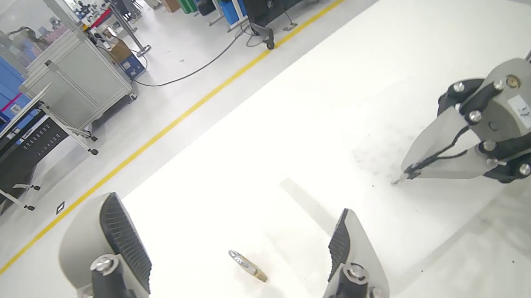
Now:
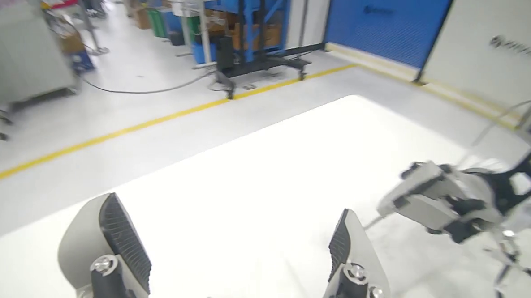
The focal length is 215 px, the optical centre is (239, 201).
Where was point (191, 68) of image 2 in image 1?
[226, 31]
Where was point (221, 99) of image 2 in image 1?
[262, 52]
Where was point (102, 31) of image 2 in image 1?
[140, 30]
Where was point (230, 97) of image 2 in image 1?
[271, 47]
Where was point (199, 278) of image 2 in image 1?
[235, 233]
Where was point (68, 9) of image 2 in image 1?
[107, 21]
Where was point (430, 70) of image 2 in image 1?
out of view
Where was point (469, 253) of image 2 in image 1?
out of view
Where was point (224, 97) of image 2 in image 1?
[265, 49]
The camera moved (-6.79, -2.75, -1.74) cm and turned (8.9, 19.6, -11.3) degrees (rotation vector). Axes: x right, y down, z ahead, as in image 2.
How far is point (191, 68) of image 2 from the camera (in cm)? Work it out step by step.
Same point in image 1: (226, 31)
Lens distortion: too large to triangulate
Estimated depth ≈ 268.5 cm
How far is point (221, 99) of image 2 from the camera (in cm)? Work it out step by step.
Same point in image 1: (262, 52)
Lens distortion: small
Corrected for the turn = (262, 52) rotated by (-8.9, -19.6, 11.3) degrees = (213, 96)
Shift in x = 213 - 221 = -8 px, too small to triangulate
Estimated depth ≈ 210.8 cm
